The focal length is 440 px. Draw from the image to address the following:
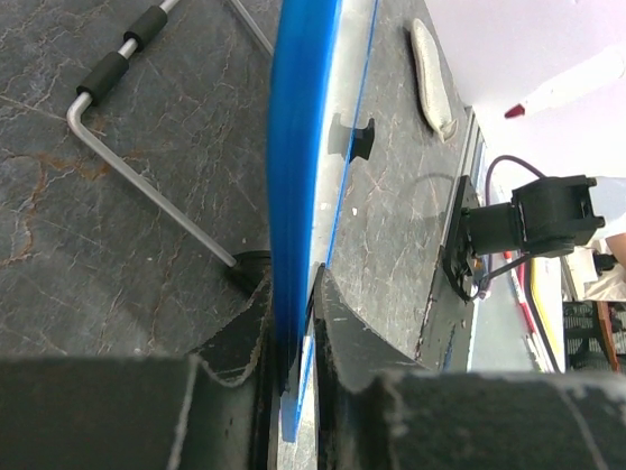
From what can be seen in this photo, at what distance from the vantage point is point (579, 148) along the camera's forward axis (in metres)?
0.806

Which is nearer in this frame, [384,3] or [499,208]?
[384,3]

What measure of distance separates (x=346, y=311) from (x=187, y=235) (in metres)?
0.124

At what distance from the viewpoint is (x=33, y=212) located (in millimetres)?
158

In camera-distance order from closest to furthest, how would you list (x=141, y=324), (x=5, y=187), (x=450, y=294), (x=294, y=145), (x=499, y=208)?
(x=294, y=145) → (x=5, y=187) → (x=141, y=324) → (x=450, y=294) → (x=499, y=208)

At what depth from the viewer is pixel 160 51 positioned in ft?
0.719

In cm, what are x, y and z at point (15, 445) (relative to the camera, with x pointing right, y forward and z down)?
(-2.0, 3.0, 1.4)

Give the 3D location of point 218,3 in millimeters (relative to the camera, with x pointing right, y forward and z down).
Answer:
(-58, 262, -141)

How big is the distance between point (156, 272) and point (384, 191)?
0.265m

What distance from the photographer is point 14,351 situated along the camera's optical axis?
0.480 ft

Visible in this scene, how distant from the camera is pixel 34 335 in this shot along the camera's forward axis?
15.2 centimetres

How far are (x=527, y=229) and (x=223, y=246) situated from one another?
0.410 m

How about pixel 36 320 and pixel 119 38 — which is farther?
pixel 119 38

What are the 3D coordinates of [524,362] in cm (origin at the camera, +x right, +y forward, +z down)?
(36.7, 77.2, 22.2)

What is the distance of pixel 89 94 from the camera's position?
0.180 meters

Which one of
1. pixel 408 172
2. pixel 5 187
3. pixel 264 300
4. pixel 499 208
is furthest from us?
pixel 499 208

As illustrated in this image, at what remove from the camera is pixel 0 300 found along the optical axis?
0.145 metres

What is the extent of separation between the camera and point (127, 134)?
0.196 m

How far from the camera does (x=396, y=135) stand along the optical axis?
466 millimetres

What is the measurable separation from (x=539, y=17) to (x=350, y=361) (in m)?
0.762

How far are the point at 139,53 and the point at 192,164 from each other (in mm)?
59

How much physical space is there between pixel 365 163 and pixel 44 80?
0.887 ft

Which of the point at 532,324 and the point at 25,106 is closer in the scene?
the point at 25,106
